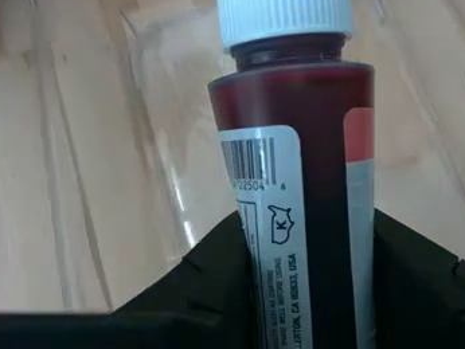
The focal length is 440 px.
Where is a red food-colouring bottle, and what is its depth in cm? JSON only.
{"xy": [294, 102], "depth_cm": 7.3}
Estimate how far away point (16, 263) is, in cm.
21.2
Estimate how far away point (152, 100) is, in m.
0.237
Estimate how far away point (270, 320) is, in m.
0.077
